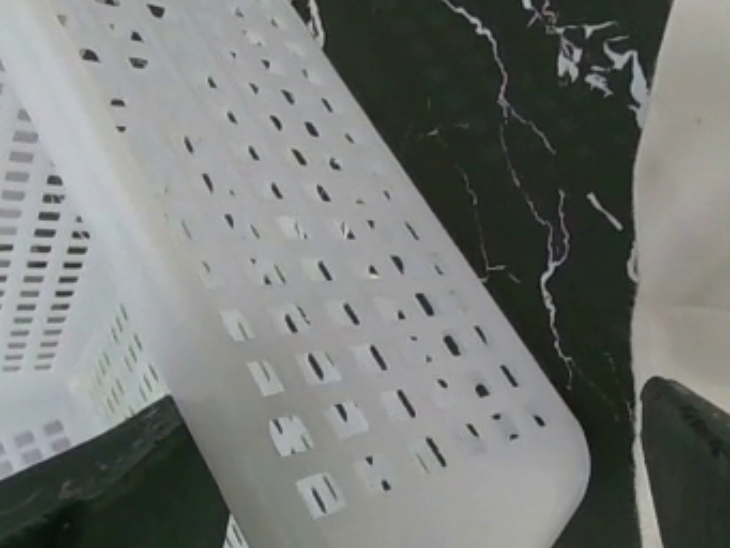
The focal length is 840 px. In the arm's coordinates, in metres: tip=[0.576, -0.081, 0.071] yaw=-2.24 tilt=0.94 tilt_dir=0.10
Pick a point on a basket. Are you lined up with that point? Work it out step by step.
Basket: pixel (103, 189)
Where the gripper would land if it went straight down: (450, 396)
Error right in the image: about -0.030 m
Error up in the image: about 0.038 m
Image right, in the arm's axes = (cos(yaw), sin(yaw)) = (cos(-2.24), sin(-2.24)) = (-0.620, -0.784)
Image up, in the arm's axes = (-sin(yaw), cos(yaw)) = (0.784, -0.620)
Move = error right * image right + error up * image up = -0.030 * (-0.620, -0.784) + 0.038 * (0.784, -0.620) = (0.048, 0.000) m
Target = tip + move = (0.576, -0.081) + (0.048, 0.000) = (0.624, -0.081) m
Distance to move = sqrt(0.048^2 + 0.000^2) = 0.048 m
Lined up (within 0.02 m)? 0.048 >= 0.02, so no
